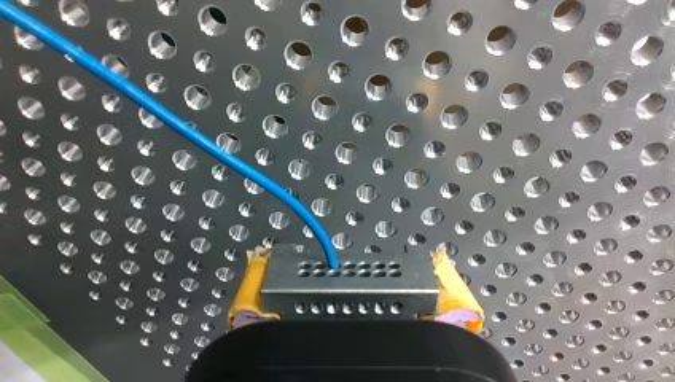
Estimate the camera's range to the connector near (351, 276). Answer: 0.116 meters
Work out how far point (621, 343) is from the camera's viewpoint. Answer: 0.235 meters
Which is closer to where the photo was taken from, point (537, 80) or point (212, 245)? Answer: point (537, 80)
Work out which of point (204, 214) and point (532, 352) is closer to the camera. Answer: point (204, 214)
Estimate the distance between the camera and point (8, 43). Answer: 0.161 meters
